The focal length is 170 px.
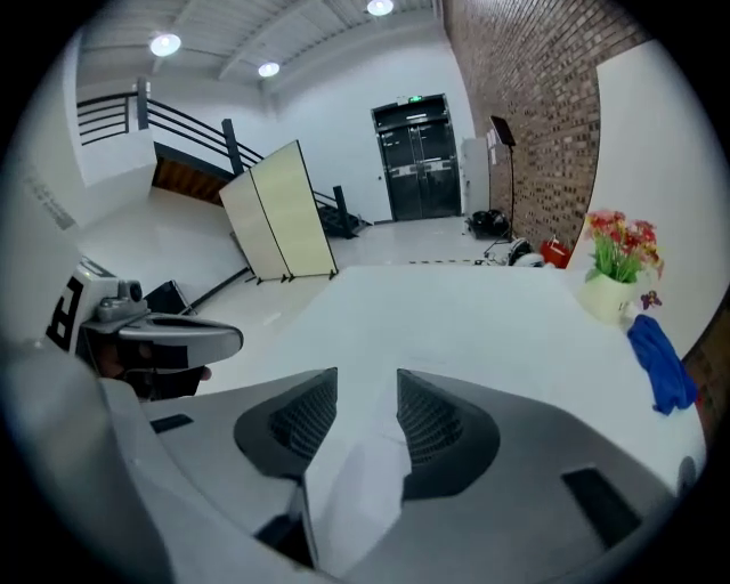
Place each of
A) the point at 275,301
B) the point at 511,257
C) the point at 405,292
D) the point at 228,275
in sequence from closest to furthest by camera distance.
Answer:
the point at 405,292 < the point at 511,257 < the point at 275,301 < the point at 228,275

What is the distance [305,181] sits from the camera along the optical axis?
1.825 metres

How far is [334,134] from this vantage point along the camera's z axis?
389.4 centimetres

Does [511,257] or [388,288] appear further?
[511,257]

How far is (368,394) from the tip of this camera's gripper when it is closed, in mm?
129

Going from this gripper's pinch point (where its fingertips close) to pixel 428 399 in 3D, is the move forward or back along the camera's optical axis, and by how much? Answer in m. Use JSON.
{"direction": "back", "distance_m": 0.038}

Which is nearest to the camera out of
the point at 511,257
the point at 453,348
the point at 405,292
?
the point at 453,348

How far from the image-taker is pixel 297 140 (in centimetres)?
157.3

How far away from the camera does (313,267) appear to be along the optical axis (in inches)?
99.77

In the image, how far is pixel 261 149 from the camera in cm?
369.1

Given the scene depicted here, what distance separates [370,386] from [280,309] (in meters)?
2.144

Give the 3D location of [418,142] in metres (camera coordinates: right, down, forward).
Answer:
(1.381, -3.810, 3.578)

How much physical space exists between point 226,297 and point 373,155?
498.8cm

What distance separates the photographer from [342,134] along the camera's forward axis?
3.856 metres

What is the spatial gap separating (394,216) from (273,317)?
14.192 ft

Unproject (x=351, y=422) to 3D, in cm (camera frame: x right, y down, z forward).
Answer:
(-1.6, 16.1, 17.5)

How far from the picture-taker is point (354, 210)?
5.069 m

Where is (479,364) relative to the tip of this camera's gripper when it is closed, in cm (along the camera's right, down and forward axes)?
(15.9, 4.8, 8.7)

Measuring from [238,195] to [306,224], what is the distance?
51.91 inches

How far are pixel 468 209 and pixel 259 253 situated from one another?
446.5 cm

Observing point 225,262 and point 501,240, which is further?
point 225,262

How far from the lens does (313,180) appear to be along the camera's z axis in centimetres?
481.5

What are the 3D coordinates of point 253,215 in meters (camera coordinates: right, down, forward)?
(-1.715, -1.132, 2.272)

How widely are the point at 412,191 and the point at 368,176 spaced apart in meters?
1.302

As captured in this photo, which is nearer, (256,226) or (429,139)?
(256,226)

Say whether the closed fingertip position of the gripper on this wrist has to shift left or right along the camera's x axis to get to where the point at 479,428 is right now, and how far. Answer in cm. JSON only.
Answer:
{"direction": "right", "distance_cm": 4.8}

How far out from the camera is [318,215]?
203.6 centimetres
